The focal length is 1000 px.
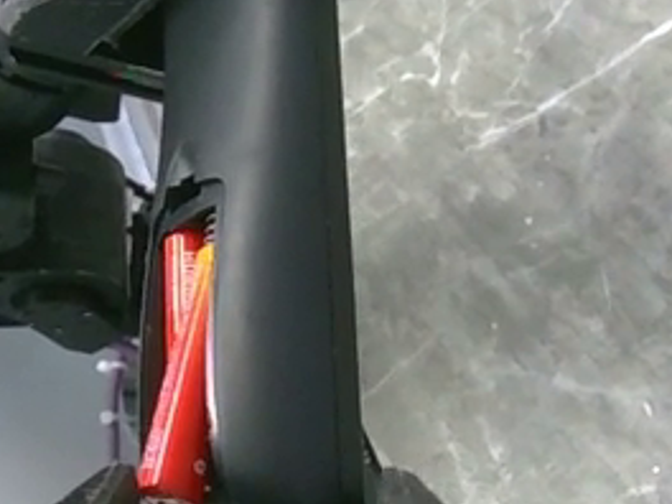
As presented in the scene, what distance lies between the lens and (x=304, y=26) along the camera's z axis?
0.169 meters

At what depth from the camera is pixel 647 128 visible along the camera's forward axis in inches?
15.16

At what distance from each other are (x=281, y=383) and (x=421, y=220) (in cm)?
31.3

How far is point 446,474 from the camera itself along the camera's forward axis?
41.0cm

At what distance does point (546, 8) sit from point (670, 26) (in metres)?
0.061

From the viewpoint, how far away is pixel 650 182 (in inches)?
14.89

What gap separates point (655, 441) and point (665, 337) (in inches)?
1.46

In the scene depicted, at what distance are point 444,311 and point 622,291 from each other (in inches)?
3.35

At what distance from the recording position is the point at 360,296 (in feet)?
1.552

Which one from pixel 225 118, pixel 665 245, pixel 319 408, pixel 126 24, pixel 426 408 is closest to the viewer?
pixel 319 408

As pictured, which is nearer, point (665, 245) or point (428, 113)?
point (665, 245)

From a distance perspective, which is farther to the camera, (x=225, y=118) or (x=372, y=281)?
(x=372, y=281)

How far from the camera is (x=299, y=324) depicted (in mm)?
152

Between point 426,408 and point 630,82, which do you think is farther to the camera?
point 426,408

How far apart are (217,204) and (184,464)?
42 mm

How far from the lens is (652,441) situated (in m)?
0.349

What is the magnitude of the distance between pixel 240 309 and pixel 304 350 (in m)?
0.012

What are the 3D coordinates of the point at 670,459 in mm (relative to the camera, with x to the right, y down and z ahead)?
(115, 72, 343)

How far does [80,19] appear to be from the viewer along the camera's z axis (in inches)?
8.27

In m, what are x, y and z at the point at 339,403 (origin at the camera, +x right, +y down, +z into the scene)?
(0.001, 0.023, 0.150)

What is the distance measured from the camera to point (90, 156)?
1.468ft

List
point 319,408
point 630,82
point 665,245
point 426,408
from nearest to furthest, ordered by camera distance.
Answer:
point 319,408
point 665,245
point 630,82
point 426,408

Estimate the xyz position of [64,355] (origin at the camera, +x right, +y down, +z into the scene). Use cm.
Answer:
(-18.0, 6.9, 65.4)
